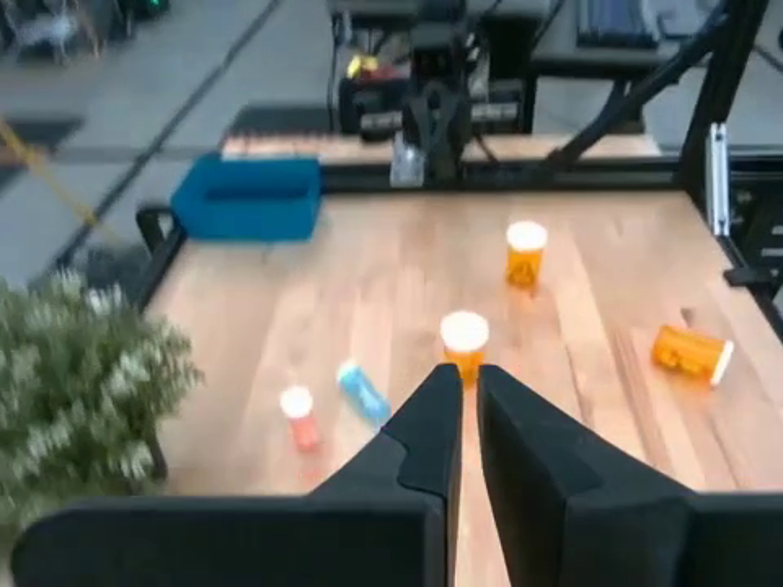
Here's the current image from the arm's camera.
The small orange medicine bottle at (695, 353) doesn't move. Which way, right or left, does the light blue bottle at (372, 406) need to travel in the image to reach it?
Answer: right
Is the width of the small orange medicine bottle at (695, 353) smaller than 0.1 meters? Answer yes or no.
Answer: yes
